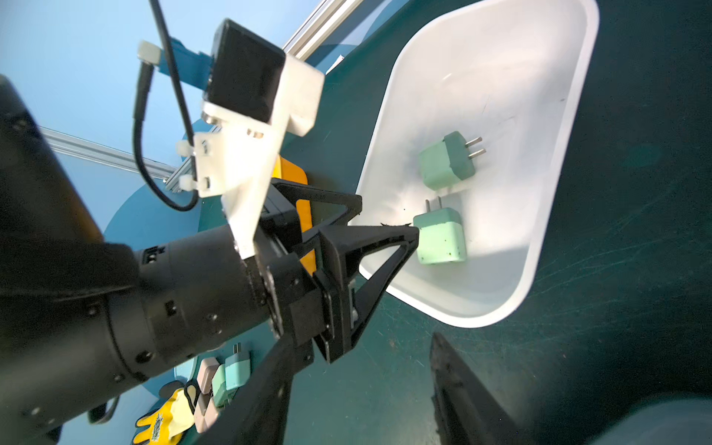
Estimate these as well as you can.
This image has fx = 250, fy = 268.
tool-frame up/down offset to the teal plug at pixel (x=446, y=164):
Up by 0.016m
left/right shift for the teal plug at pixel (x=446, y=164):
Right by 0.084m
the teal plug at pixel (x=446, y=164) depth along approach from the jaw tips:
0.181m
